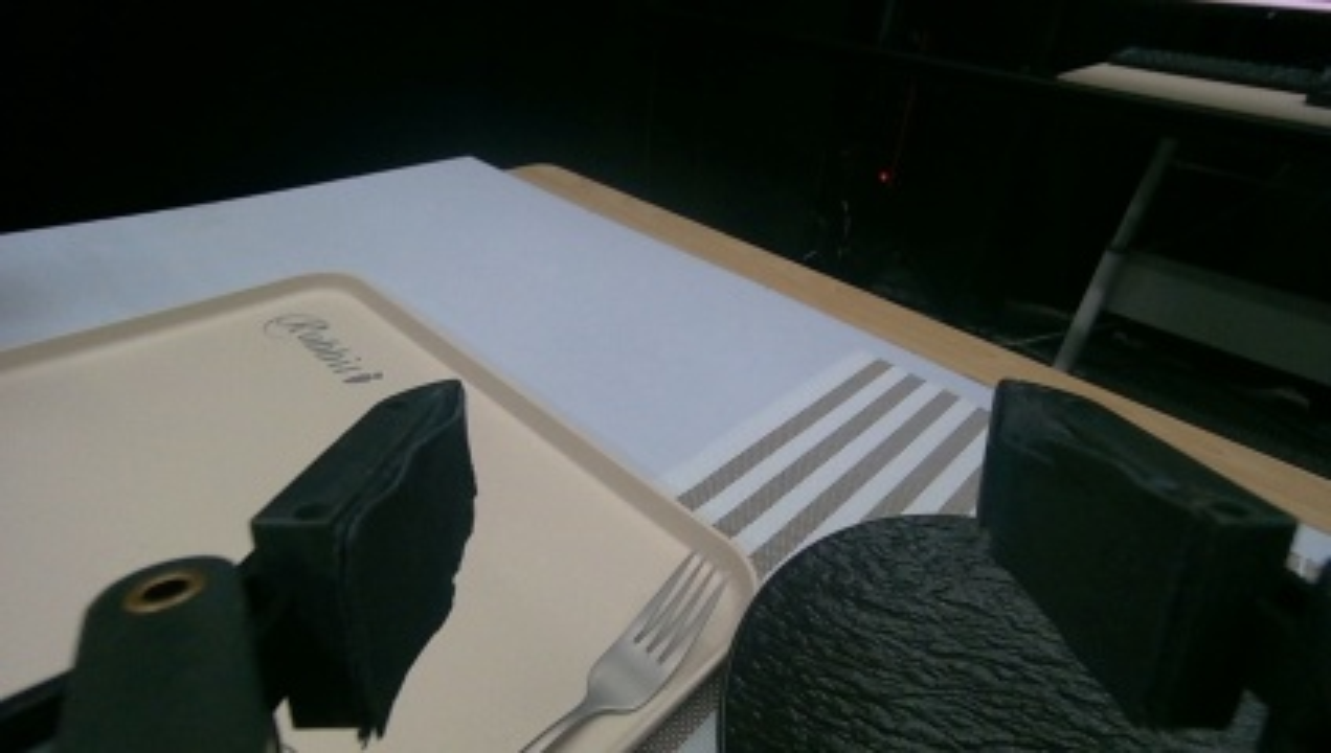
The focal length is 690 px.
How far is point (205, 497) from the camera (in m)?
0.294
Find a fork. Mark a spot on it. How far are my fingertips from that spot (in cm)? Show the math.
Where the fingertips would meet: pixel (718, 416), depth ≈ 11.2 cm
Fork: pixel (629, 672), depth ≈ 24.1 cm
Forward = object depth - fingertip depth = 24.1 - 11.2 = 12.9 cm
Right of the fingertips ≈ -2.1 cm
Down from the fingertips ≈ 9.9 cm
Straight-line distance = √(forward² + right² + down²) = √(12.9² + (-2.1)² + 9.9²) = 16.4 cm
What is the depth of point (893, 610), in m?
0.258
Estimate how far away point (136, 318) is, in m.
0.393
